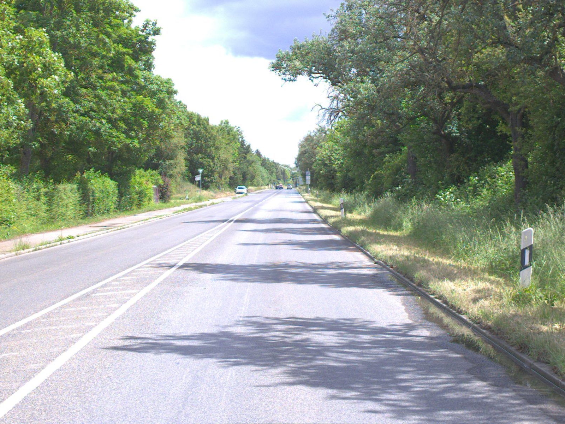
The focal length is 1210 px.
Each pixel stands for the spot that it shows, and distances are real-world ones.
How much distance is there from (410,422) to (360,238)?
2678cm

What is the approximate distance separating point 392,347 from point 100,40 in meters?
41.3

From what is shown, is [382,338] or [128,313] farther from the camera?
[128,313]

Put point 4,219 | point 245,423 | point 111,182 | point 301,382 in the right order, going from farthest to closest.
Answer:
1. point 111,182
2. point 4,219
3. point 301,382
4. point 245,423

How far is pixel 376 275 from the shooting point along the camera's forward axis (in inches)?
839

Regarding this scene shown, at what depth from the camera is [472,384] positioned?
382 inches

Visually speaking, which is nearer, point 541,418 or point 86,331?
point 541,418

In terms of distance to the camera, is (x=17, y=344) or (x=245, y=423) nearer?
(x=245, y=423)

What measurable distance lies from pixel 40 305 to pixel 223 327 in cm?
404

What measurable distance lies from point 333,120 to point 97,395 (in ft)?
220

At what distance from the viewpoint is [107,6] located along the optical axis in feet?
173

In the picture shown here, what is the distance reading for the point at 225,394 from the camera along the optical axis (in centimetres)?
911

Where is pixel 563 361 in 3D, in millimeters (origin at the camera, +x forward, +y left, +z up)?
(9713, -2251, -1187)

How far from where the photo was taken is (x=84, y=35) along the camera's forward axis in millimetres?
50264

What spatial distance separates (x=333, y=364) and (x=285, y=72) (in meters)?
45.9

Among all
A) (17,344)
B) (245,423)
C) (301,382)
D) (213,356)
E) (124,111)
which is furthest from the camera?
(124,111)

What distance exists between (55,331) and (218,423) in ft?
17.4

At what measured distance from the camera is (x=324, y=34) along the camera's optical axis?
57.1 m

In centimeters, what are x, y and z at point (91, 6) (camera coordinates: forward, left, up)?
(5261, 829, 888)

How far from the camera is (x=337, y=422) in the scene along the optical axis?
26.3 ft

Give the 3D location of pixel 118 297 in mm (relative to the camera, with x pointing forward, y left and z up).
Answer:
(16915, 2287, -1185)

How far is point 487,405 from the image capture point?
870cm

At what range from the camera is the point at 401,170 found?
62787 mm
